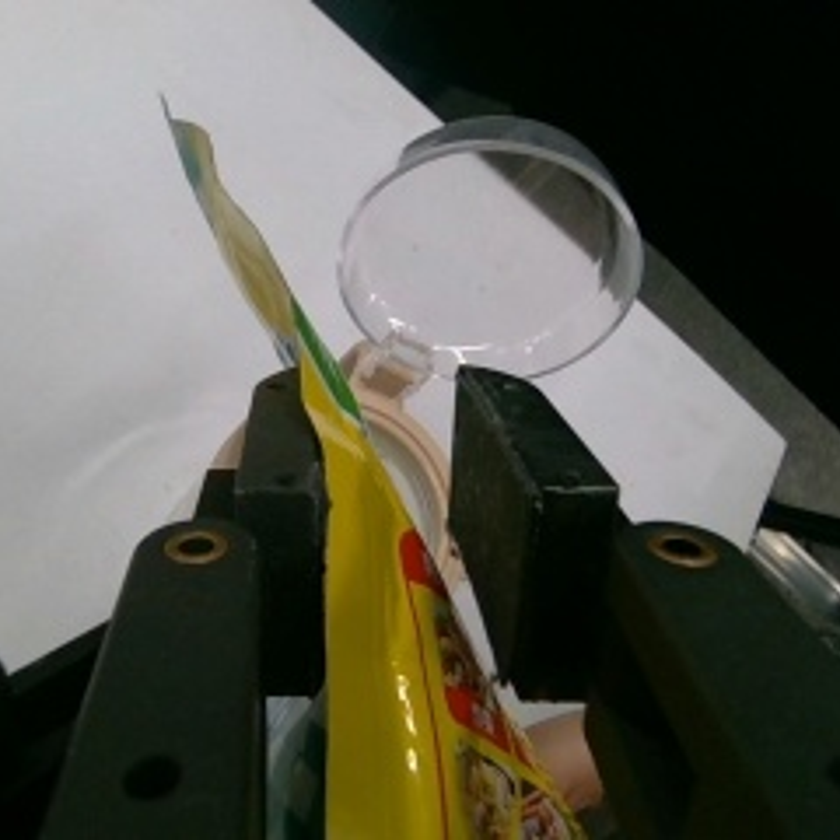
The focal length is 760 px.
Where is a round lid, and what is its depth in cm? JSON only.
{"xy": [491, 253], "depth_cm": 21.2}
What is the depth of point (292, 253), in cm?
37.0
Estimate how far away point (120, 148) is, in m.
0.36
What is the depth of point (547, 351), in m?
0.22
